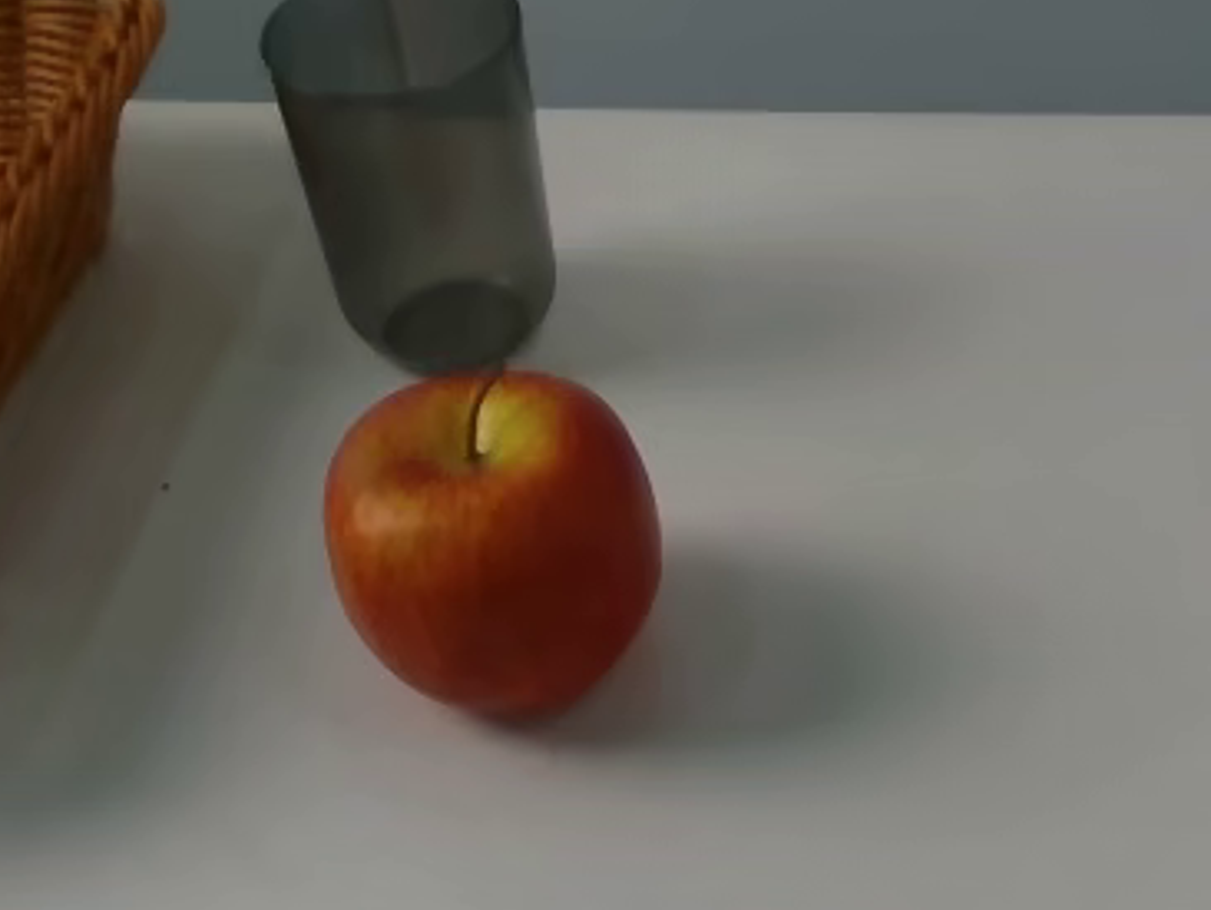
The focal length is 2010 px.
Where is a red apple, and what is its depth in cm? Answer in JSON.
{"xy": [494, 537], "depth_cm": 45.0}
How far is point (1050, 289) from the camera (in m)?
0.595
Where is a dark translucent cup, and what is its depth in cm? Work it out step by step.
Pixel: (408, 167)
Edge pixels: (306, 184), (535, 149)
Apparent size = sqrt((535 - 306)^2 + (184 - 149)^2) = 232 px
Real size ≈ 6.2 cm
Depth = focal length * real size / apparent size = 2010 * 6.2 / 232 = 53.7 cm
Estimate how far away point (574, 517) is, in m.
0.457
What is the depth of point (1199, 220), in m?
0.614
